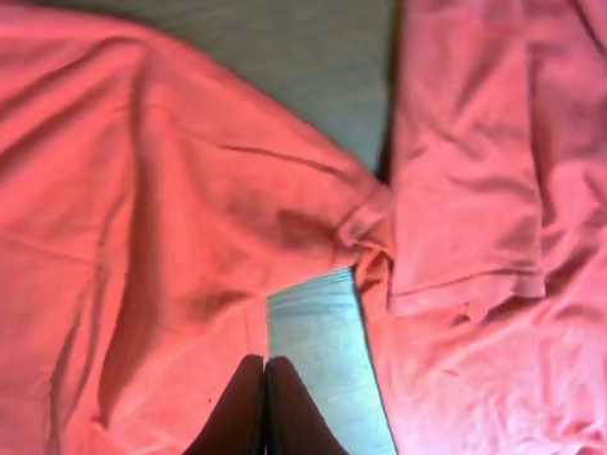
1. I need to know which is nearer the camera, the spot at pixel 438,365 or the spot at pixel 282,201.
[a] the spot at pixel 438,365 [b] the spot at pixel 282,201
b
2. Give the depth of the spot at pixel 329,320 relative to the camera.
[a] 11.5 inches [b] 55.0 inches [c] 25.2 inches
a
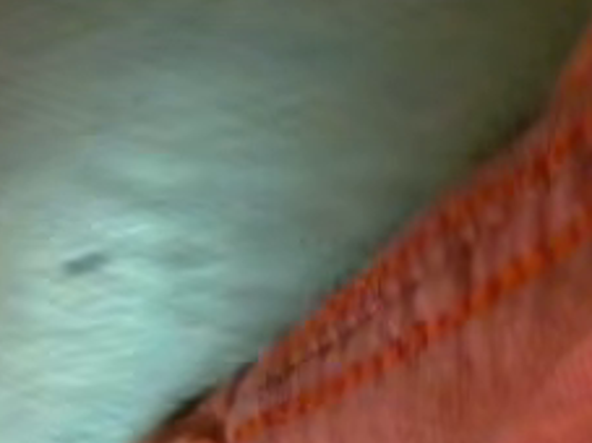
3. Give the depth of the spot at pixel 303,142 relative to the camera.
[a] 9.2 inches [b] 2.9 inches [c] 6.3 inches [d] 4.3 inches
b
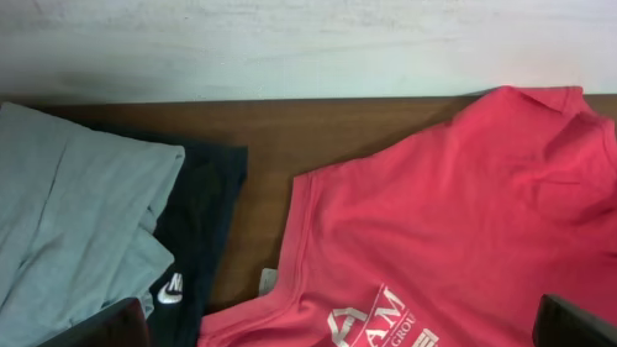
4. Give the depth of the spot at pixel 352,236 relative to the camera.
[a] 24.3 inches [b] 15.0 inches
b
